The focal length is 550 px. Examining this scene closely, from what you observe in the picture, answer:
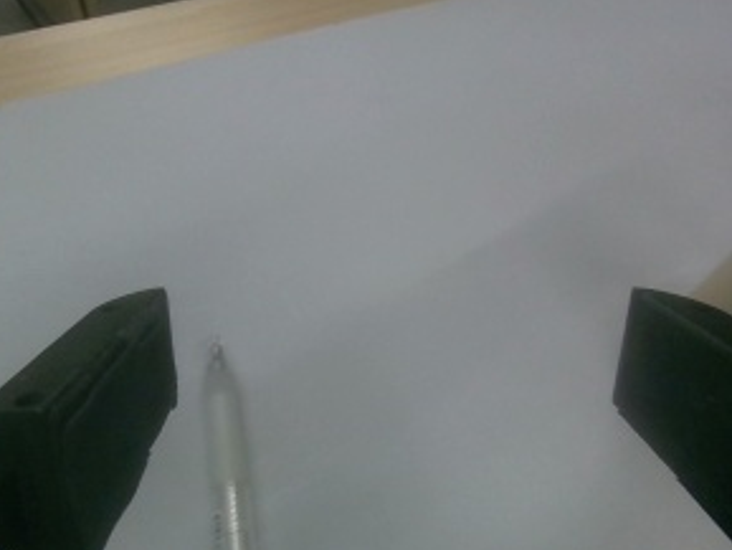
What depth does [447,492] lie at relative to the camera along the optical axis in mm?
181

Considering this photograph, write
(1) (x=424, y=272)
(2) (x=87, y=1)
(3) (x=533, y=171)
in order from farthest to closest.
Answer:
(2) (x=87, y=1) → (3) (x=533, y=171) → (1) (x=424, y=272)

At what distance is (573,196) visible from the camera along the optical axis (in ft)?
0.922

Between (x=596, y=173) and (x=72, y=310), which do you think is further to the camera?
(x=596, y=173)

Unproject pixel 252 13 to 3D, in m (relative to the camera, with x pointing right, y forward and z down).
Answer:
(-0.082, 0.389, -0.186)

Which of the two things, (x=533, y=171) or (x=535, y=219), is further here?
(x=533, y=171)

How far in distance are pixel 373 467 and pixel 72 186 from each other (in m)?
0.178

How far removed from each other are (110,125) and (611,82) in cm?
29.8

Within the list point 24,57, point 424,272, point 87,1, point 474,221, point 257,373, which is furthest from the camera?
point 87,1

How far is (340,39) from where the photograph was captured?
0.342 metres

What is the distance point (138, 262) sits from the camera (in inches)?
8.64

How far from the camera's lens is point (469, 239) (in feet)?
0.828

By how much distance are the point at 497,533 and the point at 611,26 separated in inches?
14.43

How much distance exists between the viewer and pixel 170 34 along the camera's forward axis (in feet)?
1.185

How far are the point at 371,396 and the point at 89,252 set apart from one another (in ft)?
0.420

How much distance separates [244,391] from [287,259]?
0.203 ft

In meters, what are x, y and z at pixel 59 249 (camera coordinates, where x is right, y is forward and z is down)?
(-0.125, 0.217, -0.010)

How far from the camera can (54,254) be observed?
0.216 m

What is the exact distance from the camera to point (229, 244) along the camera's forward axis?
0.760 feet

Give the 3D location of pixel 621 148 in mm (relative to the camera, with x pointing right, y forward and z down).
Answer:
(141, 311, -70)

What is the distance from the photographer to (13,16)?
1.406 m

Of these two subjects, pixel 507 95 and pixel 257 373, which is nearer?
pixel 257 373

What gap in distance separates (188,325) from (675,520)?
0.183 metres
